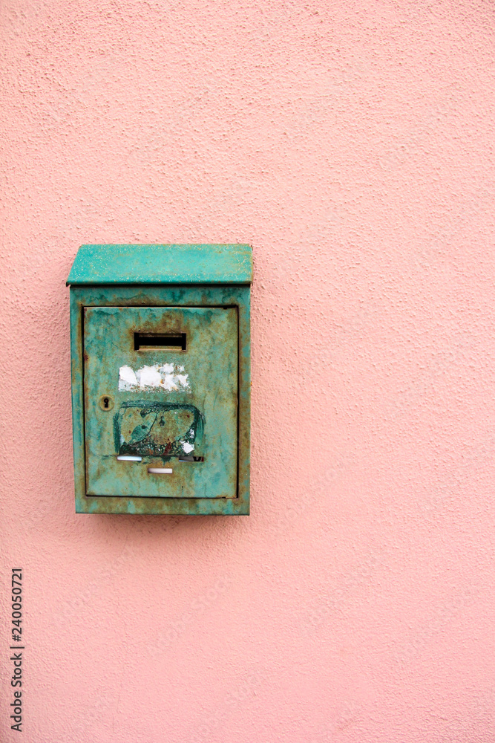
How distant is the weathered metal mailbox at (160, 379) from the mailbox roof at (162, 265)? In centimeters, please. A rough figure will do.
13 centimetres.
how wide would u say the weathered metal mailbox at (160, 379) is
In centimeters, please. A rough figure will do.
20 centimetres.
So how long's the mailbox roof? In centimeters, please. A rough figure will do.
20 centimetres.
How long is the weathered metal mailbox at (160, 379) in actual size? In centimeters, please. A rough figure will do.
30 centimetres.
